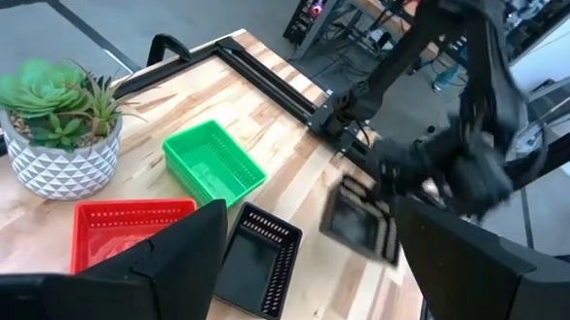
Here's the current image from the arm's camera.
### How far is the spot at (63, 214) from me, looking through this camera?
Around 44.5 centimeters.

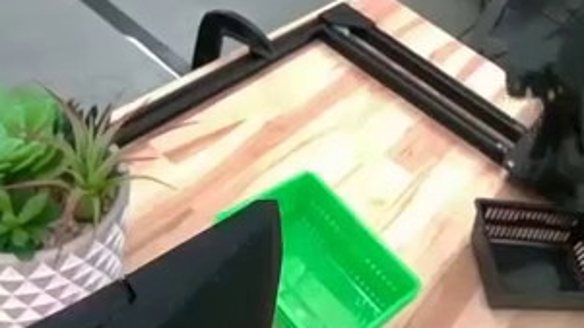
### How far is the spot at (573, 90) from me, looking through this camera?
Around 49.4 centimeters.

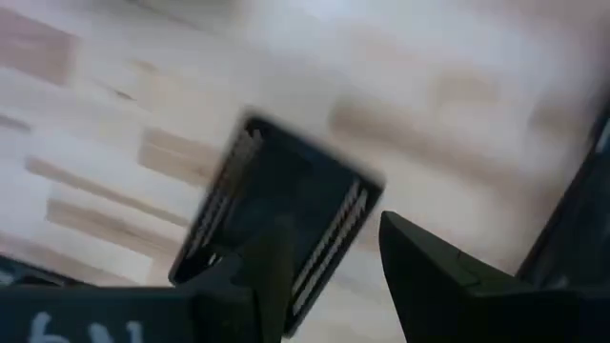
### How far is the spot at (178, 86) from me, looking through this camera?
Around 27.6 centimeters.

